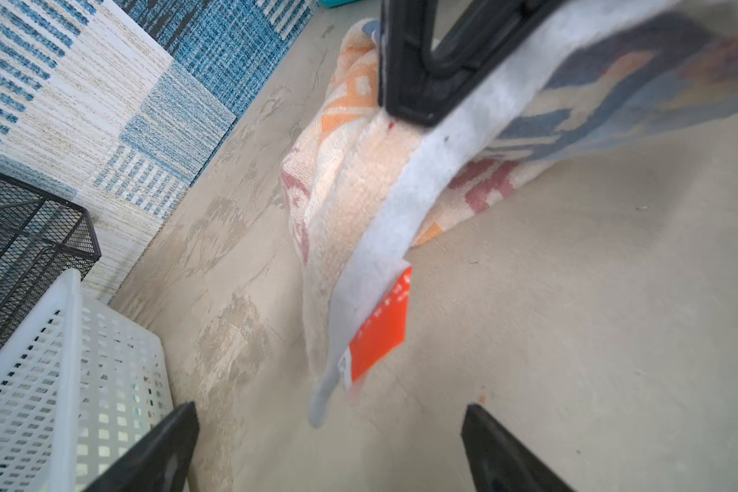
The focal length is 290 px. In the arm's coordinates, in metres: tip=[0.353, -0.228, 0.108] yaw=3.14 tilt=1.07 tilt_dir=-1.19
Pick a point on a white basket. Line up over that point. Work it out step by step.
White basket: pixel (68, 396)
Spot straight below the gripper: (419, 389)
Offset right in the picture ≈ -0.174 m
Offset up in the picture ≈ -0.001 m
Picture right, in the arm's axes = (cos(yaw), sin(yaw)) = (cos(3.14), sin(3.14)) = (-1.000, 0.002)
Picture up, in the arm's axes = (-sin(yaw), cos(yaw)) = (-0.002, -1.000)
Move = offset right × picture right + offset up × picture up = -0.174 × (-1.000, 0.002) + (-0.001) × (-0.002, -1.000) = (0.174, 0.001) m
Target = tip + move = (0.353, -0.228) + (0.174, 0.001) = (0.527, -0.227) m
Length of the move = √(0.174² + 0.001²) = 0.174 m
Lined up before moving (within 0.02 m)? 0.174 ≥ 0.02, so no
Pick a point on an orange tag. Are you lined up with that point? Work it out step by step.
Orange tag: pixel (381, 334)
Spot straight below the gripper: (419, 389)
Offset right in the picture ≈ 0.025 m, after correcting for the viewing angle (in raw pixels, the point is left of the landing spot)
Offset up in the picture ≈ 0.013 m
Picture right, in the arm's axes = (cos(yaw), sin(yaw)) = (cos(3.14), sin(3.14)) = (-1.000, 0.002)
Picture up, in the arm's axes = (-sin(yaw), cos(yaw)) = (-0.002, -1.000)
Move = offset right × picture right + offset up × picture up = 0.025 × (-1.000, 0.002) + 0.013 × (-0.002, -1.000) = (-0.025, -0.013) m
Target = tip + move = (0.353, -0.228) + (-0.025, -0.013) = (0.328, -0.241) m
Length of the move = √((-0.025)² + (-0.013)²) = 0.028 m
Lined up (within 0.02 m)? 0.028 ≥ 0.02, so no
